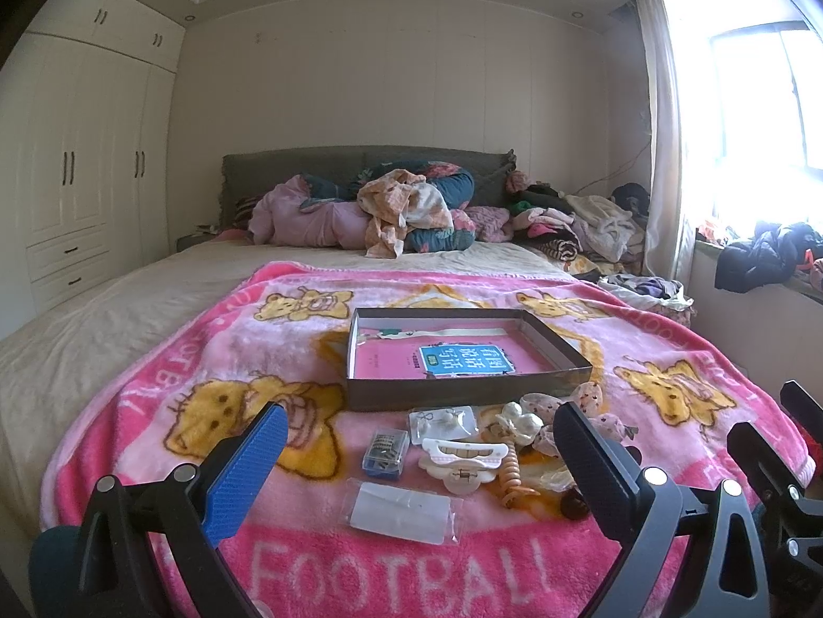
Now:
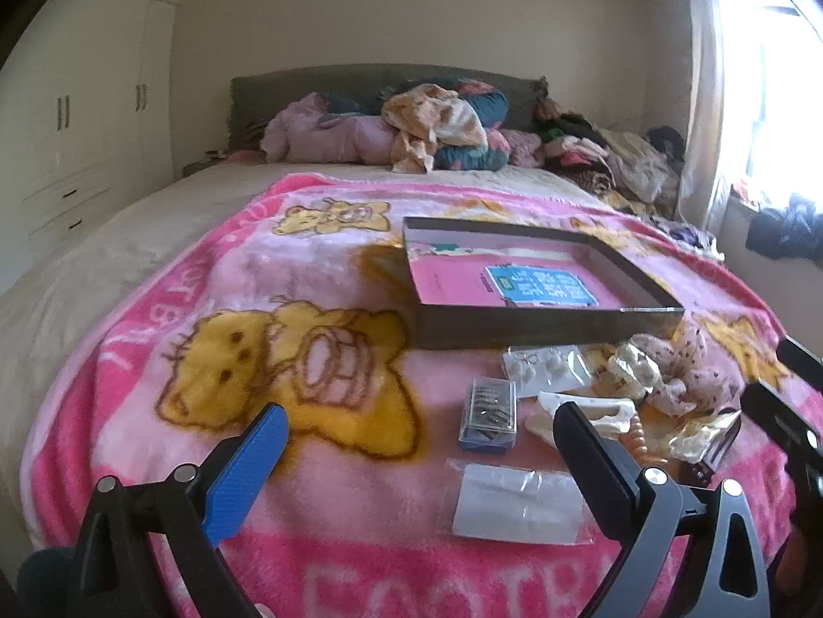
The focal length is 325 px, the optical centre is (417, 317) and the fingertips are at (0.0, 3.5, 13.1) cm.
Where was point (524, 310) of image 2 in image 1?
[438, 380]
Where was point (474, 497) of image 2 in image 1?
[365, 503]
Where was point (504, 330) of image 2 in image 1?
[416, 396]
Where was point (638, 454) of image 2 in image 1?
[511, 485]
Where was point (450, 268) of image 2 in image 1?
[389, 349]
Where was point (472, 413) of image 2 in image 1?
[370, 451]
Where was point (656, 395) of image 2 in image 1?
[539, 441]
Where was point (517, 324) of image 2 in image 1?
[428, 391]
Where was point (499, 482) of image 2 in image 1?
[382, 494]
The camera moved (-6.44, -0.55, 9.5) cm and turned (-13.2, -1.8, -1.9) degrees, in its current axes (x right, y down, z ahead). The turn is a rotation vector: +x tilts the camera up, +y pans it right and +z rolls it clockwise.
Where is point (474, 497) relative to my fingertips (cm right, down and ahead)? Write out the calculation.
In image 1: (365, 503)
Lens distortion: too large to triangulate
Depth ≈ 14.5 cm
Right of the camera ≈ 2.9 cm
Down from the camera ≈ 9.1 cm
From the fingertips = (right, down, depth) − fingertips = (2.9, 9.1, 14.5) − (0.0, 3.5, 13.1) = (2.9, 5.6, 1.4) cm
If I closed now, would that point be between the fingertips? no
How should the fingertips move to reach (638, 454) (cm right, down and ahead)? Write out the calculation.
In image 1: (511, 485)
Lens distortion: too large to triangulate
Depth ≈ 16.2 cm
Right of the camera ≈ 14.4 cm
Down from the camera ≈ 9.0 cm
From the fingertips = (right, down, depth) − fingertips = (14.4, 9.0, 16.2) − (0.0, 3.5, 13.1) = (14.4, 5.5, 3.1) cm
If I closed now, would that point be between the fingertips? no
